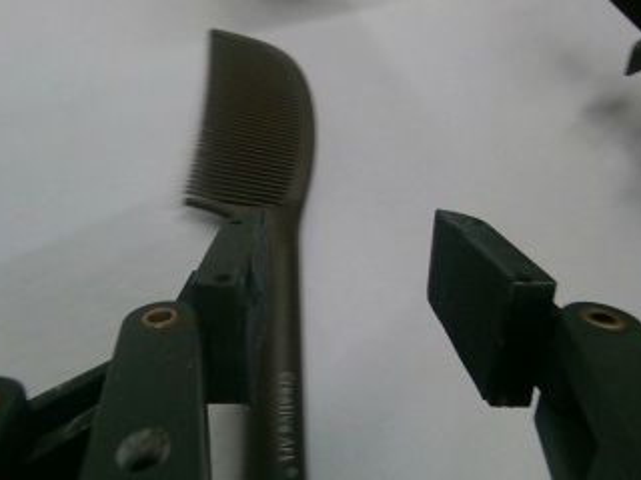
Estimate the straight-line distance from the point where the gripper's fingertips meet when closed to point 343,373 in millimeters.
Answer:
67

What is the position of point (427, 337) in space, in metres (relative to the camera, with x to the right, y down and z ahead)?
(0.046, 0.042, 0.187)

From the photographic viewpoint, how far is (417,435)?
0.542 ft

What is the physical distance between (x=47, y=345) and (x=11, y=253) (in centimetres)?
3.2

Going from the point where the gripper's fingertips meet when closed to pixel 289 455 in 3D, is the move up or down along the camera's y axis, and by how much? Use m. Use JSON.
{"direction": "down", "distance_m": 0.058}

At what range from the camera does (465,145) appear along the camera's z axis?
26.2 centimetres

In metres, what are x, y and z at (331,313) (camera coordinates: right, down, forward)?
(0.004, 0.029, 0.172)

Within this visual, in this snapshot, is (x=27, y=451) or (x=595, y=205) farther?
(x=595, y=205)

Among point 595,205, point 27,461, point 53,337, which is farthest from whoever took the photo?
point 595,205

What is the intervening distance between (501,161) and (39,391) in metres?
0.261

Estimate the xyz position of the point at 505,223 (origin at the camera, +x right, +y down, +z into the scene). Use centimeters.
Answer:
(10.3, -0.9, 24.5)

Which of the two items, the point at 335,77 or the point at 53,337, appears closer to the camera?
the point at 53,337

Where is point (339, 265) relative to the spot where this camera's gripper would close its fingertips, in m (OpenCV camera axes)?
(0.001, 0.004, 0.071)

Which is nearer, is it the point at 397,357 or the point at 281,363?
the point at 281,363

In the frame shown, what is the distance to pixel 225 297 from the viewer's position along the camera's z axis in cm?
7.5

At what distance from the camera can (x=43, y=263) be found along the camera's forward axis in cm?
13.4

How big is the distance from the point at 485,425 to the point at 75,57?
22.6 cm

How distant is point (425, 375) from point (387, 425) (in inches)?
1.11

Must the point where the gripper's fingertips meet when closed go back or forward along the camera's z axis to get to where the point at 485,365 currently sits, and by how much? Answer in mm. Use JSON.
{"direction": "back", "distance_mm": 31}

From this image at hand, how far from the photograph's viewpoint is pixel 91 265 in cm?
14.0

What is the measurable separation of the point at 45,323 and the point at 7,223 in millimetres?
36

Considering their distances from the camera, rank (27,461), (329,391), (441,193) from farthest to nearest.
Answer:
(441,193) > (329,391) > (27,461)

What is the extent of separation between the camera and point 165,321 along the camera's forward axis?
0.233 feet

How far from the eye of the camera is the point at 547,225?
262mm

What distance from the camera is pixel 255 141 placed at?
0.617 feet

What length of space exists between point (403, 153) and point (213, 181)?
11.0 cm

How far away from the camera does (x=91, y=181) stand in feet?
0.499
